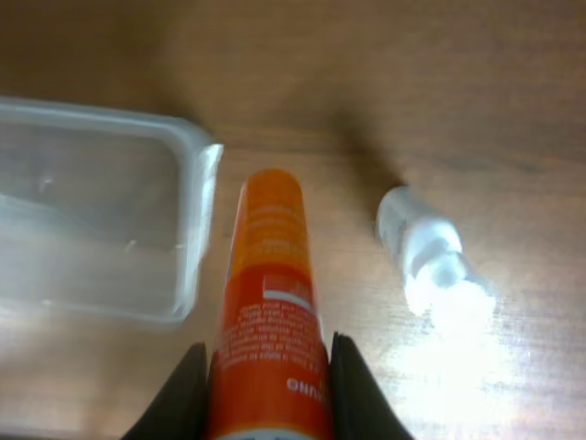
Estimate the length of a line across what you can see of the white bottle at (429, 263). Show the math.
Physical size: about 3.8 cm
Endpoints: (404, 277), (462, 245)
Apparent size = sqrt((462 - 404)^2 + (277 - 245)^2) = 66 px
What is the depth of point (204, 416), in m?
0.062
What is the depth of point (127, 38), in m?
0.318
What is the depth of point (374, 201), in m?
0.329
